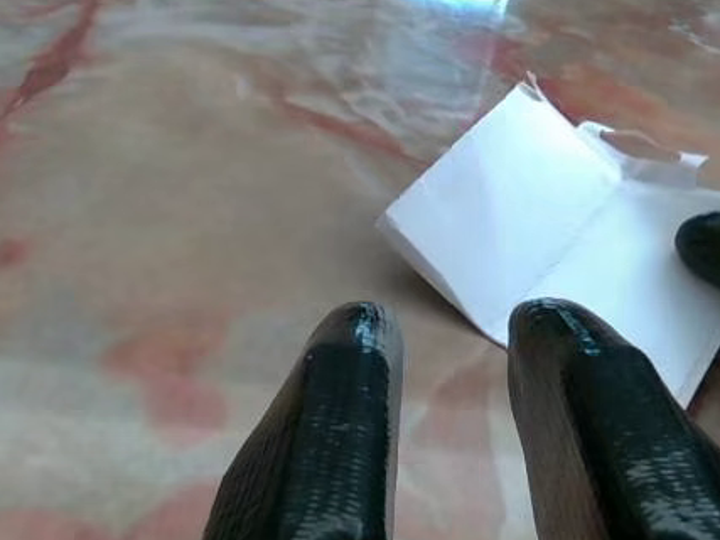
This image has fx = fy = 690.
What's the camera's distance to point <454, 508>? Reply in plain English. Point <454, 508> sits 16.2 cm from the camera.
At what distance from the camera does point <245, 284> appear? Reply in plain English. The scene depth at point <245, 284> is 22.1 cm.
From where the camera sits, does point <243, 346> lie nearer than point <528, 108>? Yes
